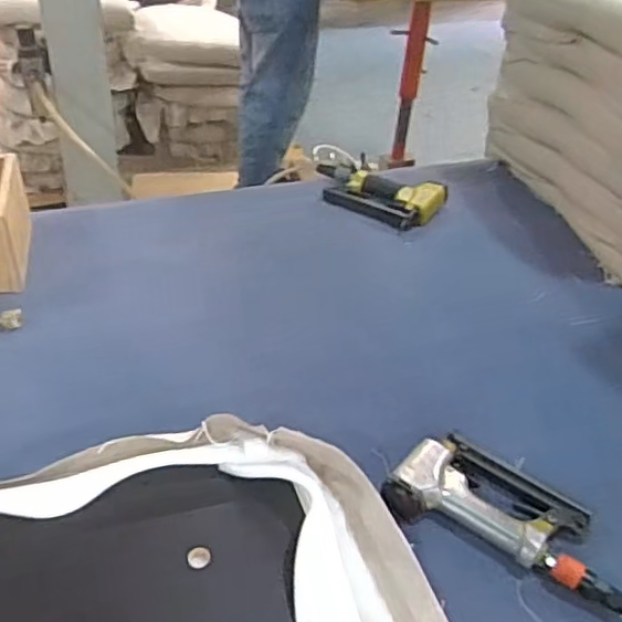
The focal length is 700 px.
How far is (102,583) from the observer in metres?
0.649

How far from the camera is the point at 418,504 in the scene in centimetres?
76.6

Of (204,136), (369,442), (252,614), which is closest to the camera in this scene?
(252,614)

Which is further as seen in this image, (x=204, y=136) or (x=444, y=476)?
(x=204, y=136)

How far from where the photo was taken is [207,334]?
3.260 feet

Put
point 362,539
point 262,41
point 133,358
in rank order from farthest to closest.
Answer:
point 262,41
point 133,358
point 362,539

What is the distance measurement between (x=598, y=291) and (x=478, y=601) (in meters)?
0.582

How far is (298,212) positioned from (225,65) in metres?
1.300

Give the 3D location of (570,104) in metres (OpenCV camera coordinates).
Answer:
(0.435, -0.349, 1.190)

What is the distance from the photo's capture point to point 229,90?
2.371 meters

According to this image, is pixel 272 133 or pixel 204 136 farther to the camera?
pixel 204 136

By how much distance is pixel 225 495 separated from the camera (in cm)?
72.0

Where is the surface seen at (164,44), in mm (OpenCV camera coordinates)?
(-481, -870, 2263)

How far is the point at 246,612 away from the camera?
63.0 cm

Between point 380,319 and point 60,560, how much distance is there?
537 millimetres

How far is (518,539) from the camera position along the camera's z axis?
74.6 cm

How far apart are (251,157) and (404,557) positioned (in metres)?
1.310

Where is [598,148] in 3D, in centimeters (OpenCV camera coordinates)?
(46.3, -26.4, 115.0)

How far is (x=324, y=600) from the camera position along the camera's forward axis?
2.108 feet

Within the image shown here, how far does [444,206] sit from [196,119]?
4.598ft

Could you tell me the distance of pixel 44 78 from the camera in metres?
1.568

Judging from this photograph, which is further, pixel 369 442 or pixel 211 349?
pixel 211 349

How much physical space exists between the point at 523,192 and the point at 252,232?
55.3cm
